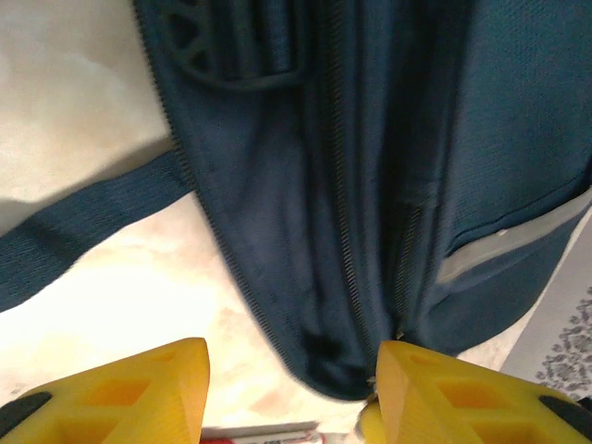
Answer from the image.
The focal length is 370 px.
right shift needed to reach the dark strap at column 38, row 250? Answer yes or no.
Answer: no
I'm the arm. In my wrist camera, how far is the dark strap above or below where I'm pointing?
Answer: 0.3cm up
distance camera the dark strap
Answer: ~13.7cm
